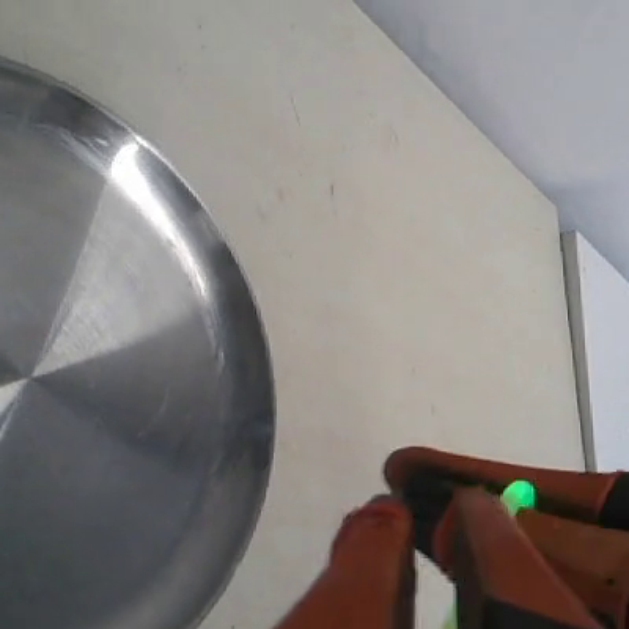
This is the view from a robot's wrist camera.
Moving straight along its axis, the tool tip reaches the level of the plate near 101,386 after 19.8 cm.
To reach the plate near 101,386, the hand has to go left.
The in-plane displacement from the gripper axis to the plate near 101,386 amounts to 13.7 cm to the left and 6.0 cm down.
